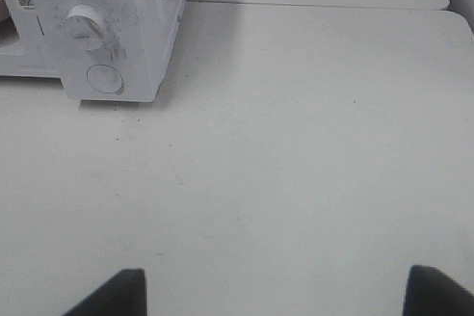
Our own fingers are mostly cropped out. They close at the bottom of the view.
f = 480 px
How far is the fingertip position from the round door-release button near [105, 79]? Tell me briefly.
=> Around 43.4 cm, I'd say.
